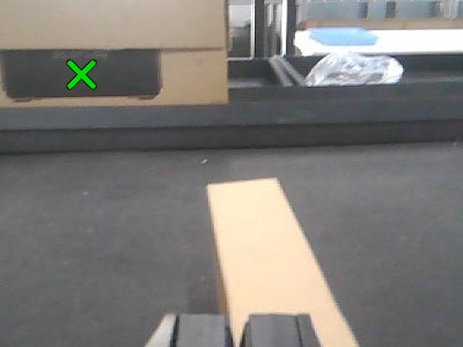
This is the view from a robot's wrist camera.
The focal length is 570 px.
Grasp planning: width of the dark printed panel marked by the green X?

The dark printed panel marked by the green X: about 7.2cm.

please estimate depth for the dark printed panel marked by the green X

Its depth is about 90.6cm.

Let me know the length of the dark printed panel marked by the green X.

24.2cm, roughly.

